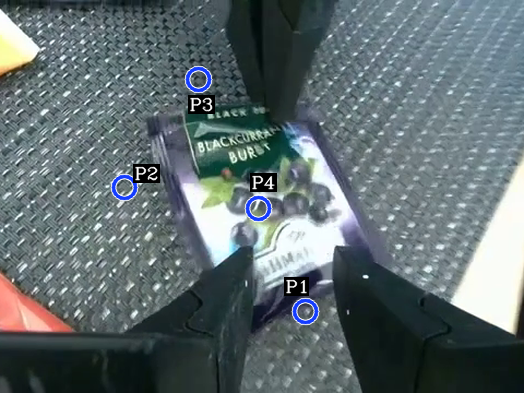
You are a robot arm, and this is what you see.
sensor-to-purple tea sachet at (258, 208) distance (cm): 11.6
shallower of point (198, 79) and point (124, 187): point (124, 187)
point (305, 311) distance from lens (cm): 12.0
